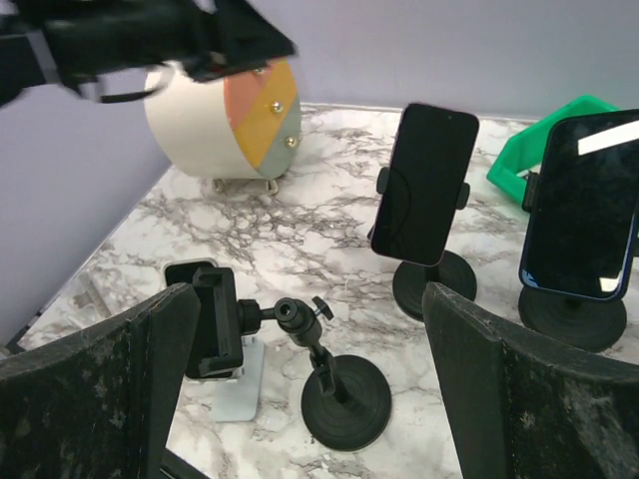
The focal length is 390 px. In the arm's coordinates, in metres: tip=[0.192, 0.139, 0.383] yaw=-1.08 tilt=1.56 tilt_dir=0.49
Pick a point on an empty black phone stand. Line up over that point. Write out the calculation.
Empty black phone stand: pixel (344, 398)
Going straight down, the gripper lands at: (407, 467)
Offset right in the image ≈ -0.063 m
Offset up in the image ≈ 0.075 m
Image right, in the arm's axes = (cos(yaw), sin(yaw)) = (cos(-1.08), sin(-1.08)) = (0.471, -0.882)
Image up, in the arm's axes = (-sin(yaw), cos(yaw)) = (0.882, 0.471)
Move = offset right · image right + offset up · image up = -0.063 · (0.471, -0.882) + 0.075 · (0.882, 0.471) = (0.036, 0.091) m
Target = tip + move = (0.192, 0.139) + (0.036, 0.091) = (0.228, 0.230) m
Distance to move = √(0.036² + 0.091²) = 0.098 m
Already lined up (within 0.02 m)? 0.098 ≥ 0.02, so no
